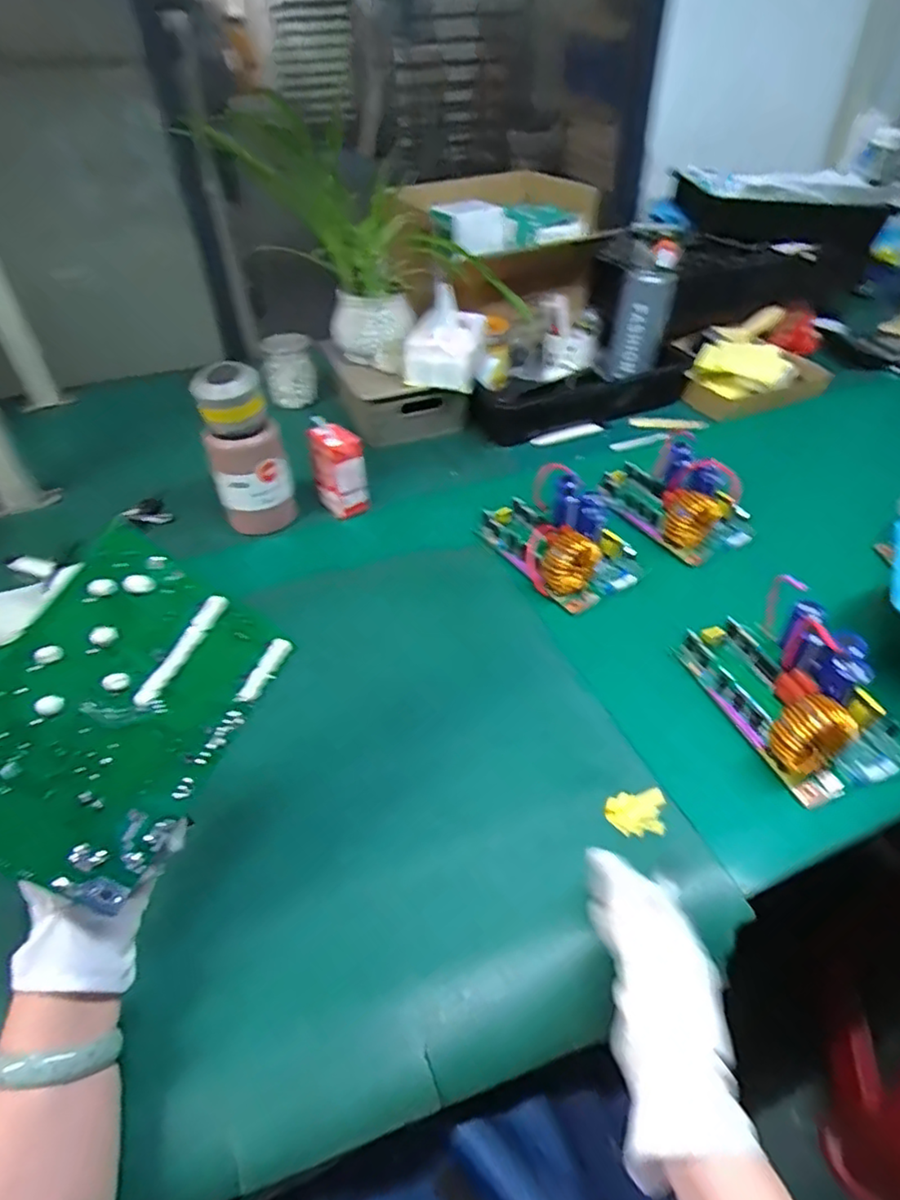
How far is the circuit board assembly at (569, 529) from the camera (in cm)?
76.4
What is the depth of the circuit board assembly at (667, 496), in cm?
81.3
